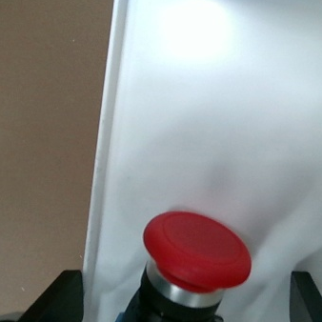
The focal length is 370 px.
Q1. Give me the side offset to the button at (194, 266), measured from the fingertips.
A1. 0.4 cm to the right.

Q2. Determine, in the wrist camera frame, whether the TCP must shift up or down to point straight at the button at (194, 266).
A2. Up.

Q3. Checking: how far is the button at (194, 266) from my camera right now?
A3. 11.5 cm.

